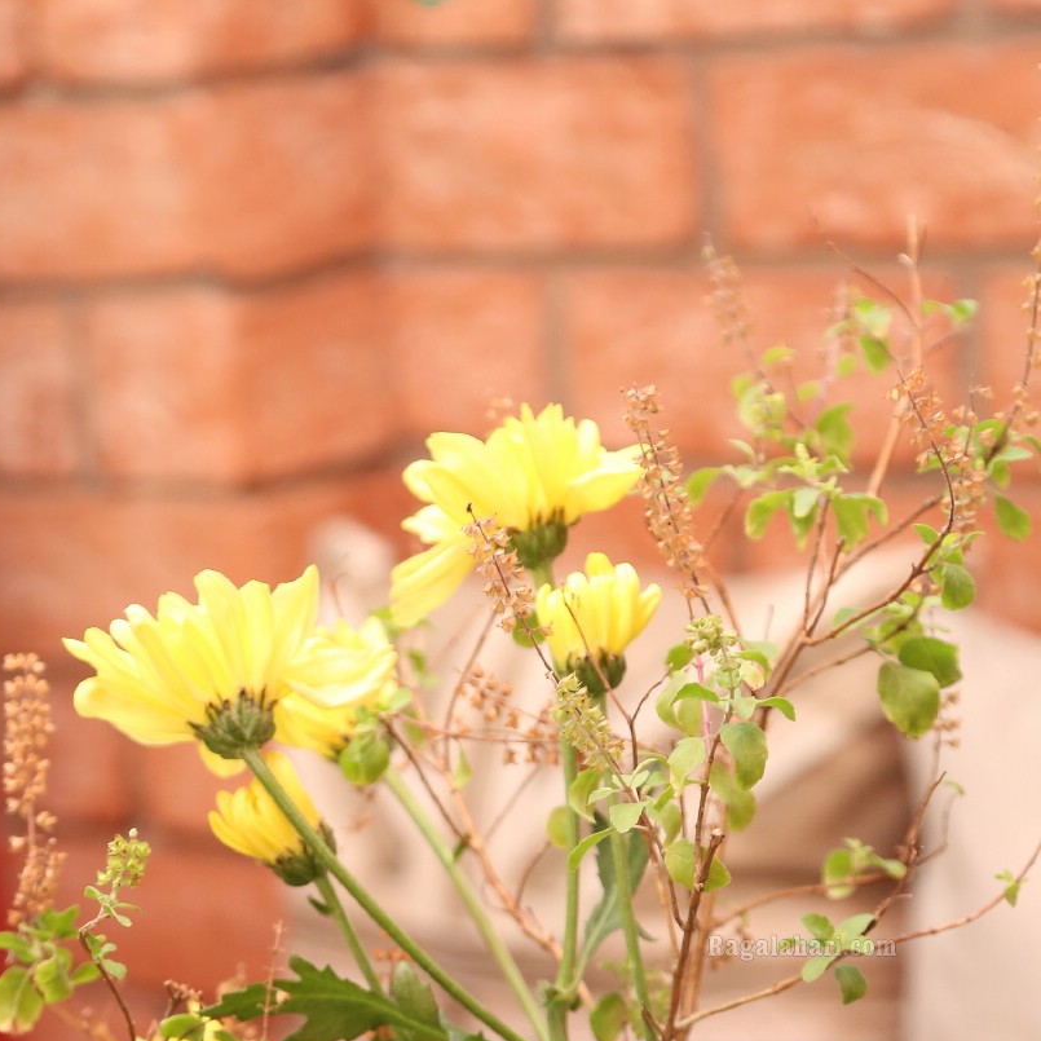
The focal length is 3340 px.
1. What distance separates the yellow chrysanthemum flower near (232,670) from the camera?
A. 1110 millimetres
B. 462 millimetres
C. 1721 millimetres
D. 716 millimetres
D
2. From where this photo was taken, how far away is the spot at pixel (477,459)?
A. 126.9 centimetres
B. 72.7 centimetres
B
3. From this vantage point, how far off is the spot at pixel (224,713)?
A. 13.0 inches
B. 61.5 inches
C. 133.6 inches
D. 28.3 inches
D
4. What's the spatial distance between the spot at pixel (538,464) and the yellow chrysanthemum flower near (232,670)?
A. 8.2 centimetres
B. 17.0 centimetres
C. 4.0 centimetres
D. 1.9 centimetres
A
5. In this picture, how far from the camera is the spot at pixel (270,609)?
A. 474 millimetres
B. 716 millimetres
B
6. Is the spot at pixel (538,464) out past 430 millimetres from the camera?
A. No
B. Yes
B
